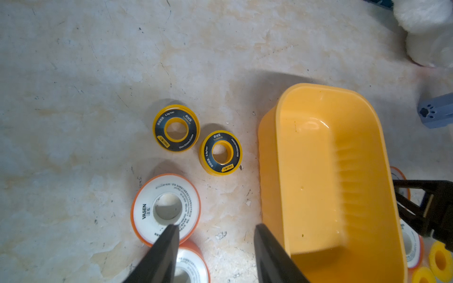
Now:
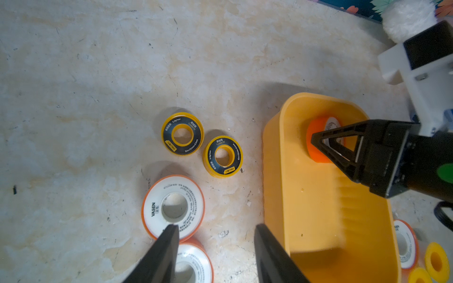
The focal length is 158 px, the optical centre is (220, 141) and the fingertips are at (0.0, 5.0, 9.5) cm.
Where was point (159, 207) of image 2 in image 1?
[150, 209]
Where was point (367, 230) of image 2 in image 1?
[371, 226]
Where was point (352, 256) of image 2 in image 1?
[355, 255]
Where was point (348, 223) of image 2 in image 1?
[351, 220]
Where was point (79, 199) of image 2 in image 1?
[62, 200]
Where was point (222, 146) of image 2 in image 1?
[220, 141]
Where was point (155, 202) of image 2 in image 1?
[146, 203]
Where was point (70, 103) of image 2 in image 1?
[50, 94]
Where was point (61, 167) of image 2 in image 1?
[42, 165]
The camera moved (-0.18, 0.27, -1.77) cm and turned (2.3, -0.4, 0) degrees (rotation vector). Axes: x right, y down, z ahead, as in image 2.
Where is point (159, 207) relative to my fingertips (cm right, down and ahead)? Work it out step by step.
Match in image 1: (150, 209)
Lens distortion: small
With the camera's turn undone = (150, 209) rotated by (-2.3, 0.4, 0) degrees = (150, 216)
Disparity in x = 150 - 159 = -9 px, too small to triangulate
Depth: about 18.3 cm
Right of the camera: about -7.1 cm
Down from the camera: about 7.2 cm
From the fingertips = (right, down, depth) - fingertips = (-7.1, 7.2, 18.3) - (0.0, 5.0, 9.5) = (-7.1, 2.2, 8.8) cm
Would closing now pinch that exact spot? no
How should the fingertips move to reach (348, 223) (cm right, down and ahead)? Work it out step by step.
Match in image 1: (351, 220)
Lens distortion: small
With the camera's turn undone = (351, 220) rotated by (-2.3, 0.4, 0) degrees = (356, 229)
Disparity in x = 356 - 348 = 8 px, too small to triangulate
Depth: about 24.4 cm
Right of the camera: about 19.8 cm
Down from the camera: about 11.9 cm
From the fingertips = (right, down, depth) - fingertips = (19.8, 11.9, 24.4) - (0.0, 5.0, 9.5) = (19.8, 6.9, 14.9) cm
Would closing now pinch that exact spot? no
